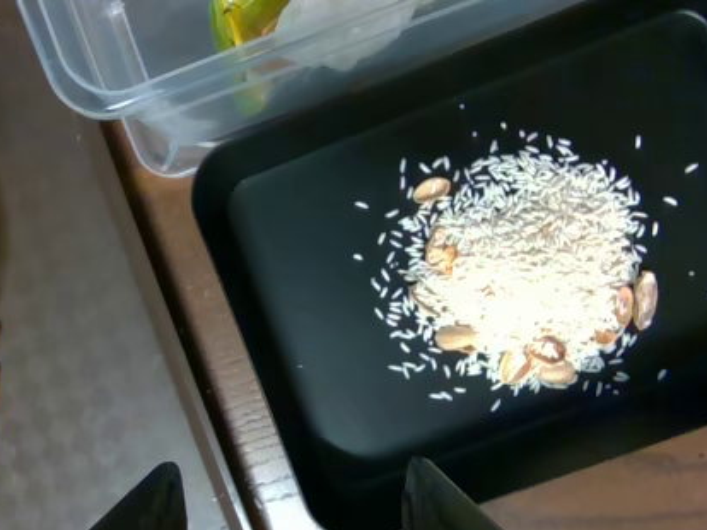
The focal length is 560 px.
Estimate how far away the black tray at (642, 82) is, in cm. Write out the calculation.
Actual span ≈ 19.5 cm
Edges: (483, 45), (624, 452)
Span in the image = √((624 - 483)² + (452 - 45)²) = 431 px
Distance = focal length × actual span / span in the image = 560 × 19.5 / 431 = 25.3 cm
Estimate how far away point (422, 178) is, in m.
0.274
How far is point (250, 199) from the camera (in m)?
0.278
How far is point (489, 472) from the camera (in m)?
0.271
